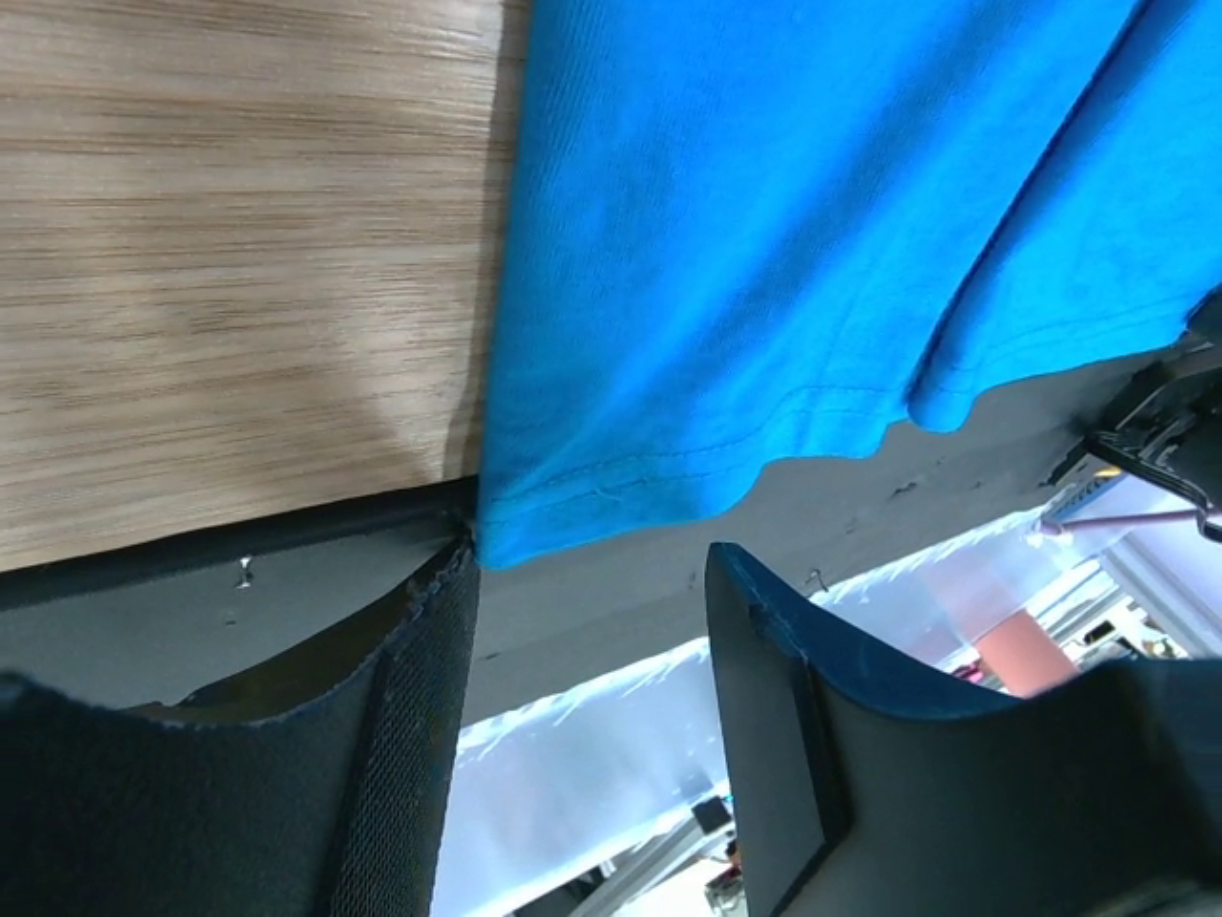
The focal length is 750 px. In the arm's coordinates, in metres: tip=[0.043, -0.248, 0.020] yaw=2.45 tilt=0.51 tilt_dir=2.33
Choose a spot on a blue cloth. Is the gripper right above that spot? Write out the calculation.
Blue cloth: pixel (808, 220)
Where the gripper would land: (590, 545)
Offset right in the image ≈ 0.040 m
Offset up in the image ≈ 0.060 m
Image right, in the arm's axes = (cos(yaw), sin(yaw)) = (cos(2.45), sin(2.45)) = (-0.770, 0.638)
Image up, in the arm's axes = (-sin(yaw), cos(yaw)) = (-0.638, -0.770)
Move = offset right × image right + offset up × image up = 0.040 × (-0.770, 0.638) + 0.060 × (-0.638, -0.770) = (-0.069, -0.021) m
Target = tip + move = (0.043, -0.248) + (-0.069, -0.021) = (-0.026, -0.269) m
Length of the move = √((-0.069)² + (-0.021)²) = 0.072 m
Lined up (within 0.02 m)? 0.072 ≥ 0.02, so no
